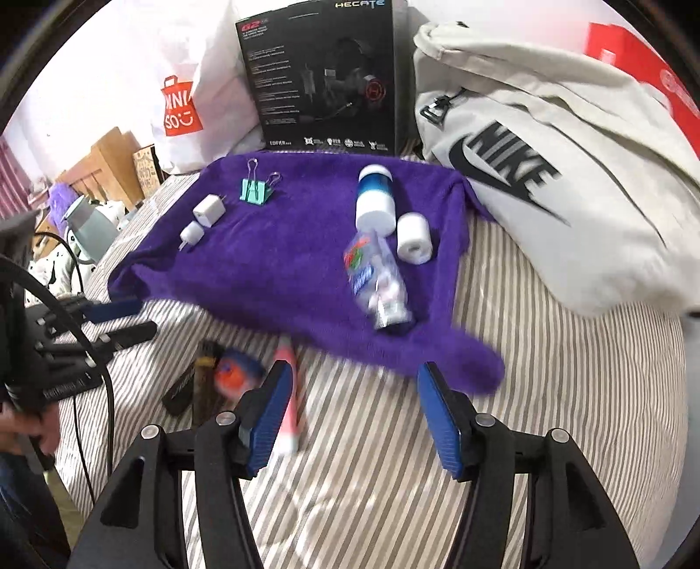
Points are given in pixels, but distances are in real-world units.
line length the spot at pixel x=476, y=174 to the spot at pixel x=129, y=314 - 34.6 cm
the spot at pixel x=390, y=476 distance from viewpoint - 14.6 cm
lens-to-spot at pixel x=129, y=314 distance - 17.6 cm
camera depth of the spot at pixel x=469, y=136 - 20.8 cm
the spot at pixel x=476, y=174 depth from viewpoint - 22.0 cm
